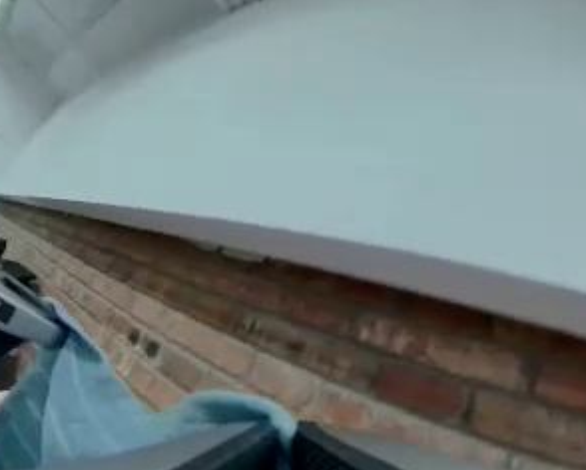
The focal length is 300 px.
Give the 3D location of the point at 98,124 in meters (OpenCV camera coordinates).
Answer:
(-0.906, -0.544, 1.259)

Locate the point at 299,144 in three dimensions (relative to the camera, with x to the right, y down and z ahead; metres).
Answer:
(0.011, -0.142, 0.467)

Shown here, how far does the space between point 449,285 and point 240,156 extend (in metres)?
0.388

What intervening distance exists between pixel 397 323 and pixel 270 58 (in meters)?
0.732

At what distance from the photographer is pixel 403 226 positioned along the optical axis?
30.8 cm

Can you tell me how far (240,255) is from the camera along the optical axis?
57.1 cm

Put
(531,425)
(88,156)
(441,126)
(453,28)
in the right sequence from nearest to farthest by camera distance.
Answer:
(531,425)
(441,126)
(453,28)
(88,156)

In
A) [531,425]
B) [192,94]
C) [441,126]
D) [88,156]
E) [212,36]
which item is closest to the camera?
[531,425]

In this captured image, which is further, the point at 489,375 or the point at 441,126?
the point at 441,126

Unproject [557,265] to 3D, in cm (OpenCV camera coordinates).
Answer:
(23.9, 2.1, 22.0)

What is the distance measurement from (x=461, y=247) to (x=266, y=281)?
12.98 inches

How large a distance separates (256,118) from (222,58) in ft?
1.818

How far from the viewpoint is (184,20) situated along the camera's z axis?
77.59 inches

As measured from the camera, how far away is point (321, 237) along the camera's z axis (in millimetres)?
352

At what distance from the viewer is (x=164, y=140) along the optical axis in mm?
722

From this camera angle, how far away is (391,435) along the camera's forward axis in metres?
0.301

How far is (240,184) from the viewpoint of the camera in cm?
46.7

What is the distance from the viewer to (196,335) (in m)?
0.503

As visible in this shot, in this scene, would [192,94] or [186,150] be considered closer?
[186,150]

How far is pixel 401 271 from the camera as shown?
1.069ft

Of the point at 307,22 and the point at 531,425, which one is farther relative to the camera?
the point at 307,22

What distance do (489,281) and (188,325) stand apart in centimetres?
48.5

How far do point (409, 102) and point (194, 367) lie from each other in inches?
21.64
